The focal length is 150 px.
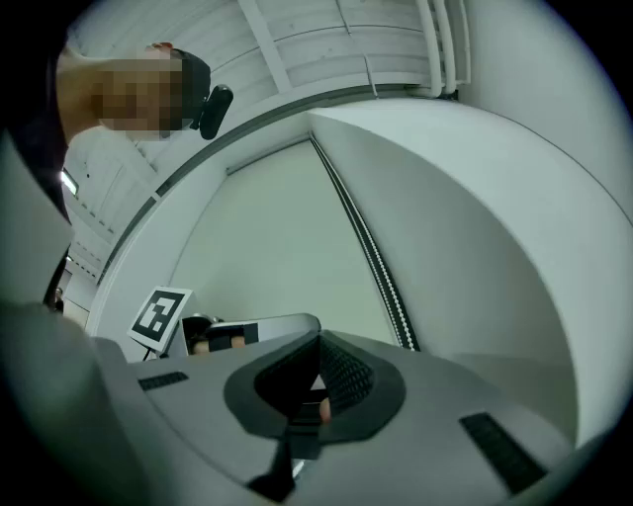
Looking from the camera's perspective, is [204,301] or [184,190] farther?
[184,190]

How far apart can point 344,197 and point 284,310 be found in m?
0.373

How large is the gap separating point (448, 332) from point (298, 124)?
1383 millimetres

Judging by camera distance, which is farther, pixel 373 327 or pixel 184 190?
pixel 184 190

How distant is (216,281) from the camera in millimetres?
396

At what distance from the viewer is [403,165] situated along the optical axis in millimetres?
130

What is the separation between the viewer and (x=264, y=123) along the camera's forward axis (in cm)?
96.0

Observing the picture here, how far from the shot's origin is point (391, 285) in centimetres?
26.7

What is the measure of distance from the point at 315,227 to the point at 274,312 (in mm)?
238

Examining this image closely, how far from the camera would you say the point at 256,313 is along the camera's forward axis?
11.84 inches

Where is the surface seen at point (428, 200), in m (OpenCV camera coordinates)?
(0.099, -0.047, 0.111)

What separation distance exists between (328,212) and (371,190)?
177 mm

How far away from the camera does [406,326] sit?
218 millimetres

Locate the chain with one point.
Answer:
(380,267)

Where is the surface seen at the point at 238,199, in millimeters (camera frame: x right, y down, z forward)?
(-402, -274, 687)

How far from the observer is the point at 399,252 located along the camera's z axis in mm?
223

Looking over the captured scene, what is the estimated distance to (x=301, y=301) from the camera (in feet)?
0.957

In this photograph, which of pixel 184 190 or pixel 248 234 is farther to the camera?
pixel 184 190
